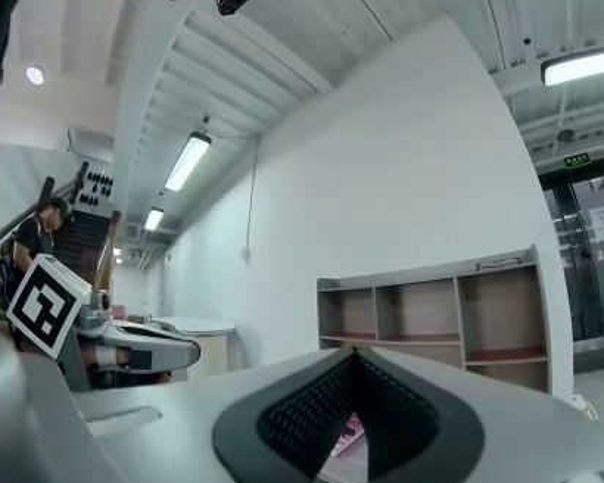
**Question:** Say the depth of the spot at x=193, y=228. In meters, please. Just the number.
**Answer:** 3.54

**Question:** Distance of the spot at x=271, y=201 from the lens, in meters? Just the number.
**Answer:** 1.76

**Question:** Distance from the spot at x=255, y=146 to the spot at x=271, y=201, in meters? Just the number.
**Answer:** 0.88

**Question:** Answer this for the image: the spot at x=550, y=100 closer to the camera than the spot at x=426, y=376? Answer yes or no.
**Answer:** No

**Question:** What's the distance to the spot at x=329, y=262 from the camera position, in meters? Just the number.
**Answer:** 1.17

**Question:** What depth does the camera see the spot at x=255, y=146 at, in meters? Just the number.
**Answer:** 2.27

